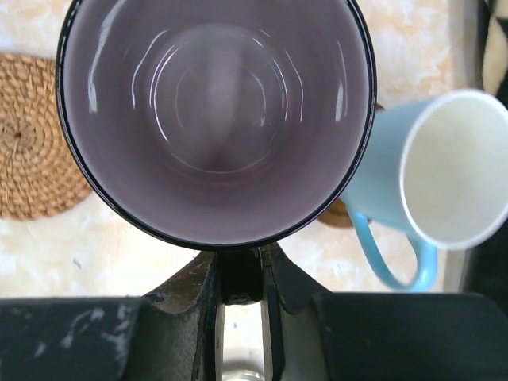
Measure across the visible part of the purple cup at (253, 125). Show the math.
True size ≈ 8.8 cm
Edge pixels: (62, 125), (371, 125)
Size in the image = 371 - 62 = 309 px
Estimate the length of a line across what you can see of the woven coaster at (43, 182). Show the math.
True size ≈ 10.5 cm
Edge pixels: (45, 59), (45, 216)
Size in the image = 216 - 59 = 157 px
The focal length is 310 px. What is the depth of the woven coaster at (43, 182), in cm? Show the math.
Depth = focal length * true size / size in the image = 310 * 10.5 / 157 = 20.7 cm
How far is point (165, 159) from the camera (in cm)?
11.3
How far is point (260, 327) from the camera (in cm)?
26.9
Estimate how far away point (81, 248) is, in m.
0.224
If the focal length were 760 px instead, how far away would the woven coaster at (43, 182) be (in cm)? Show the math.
Depth = focal length * true size / size in the image = 760 * 10.5 / 157 = 50.8 cm
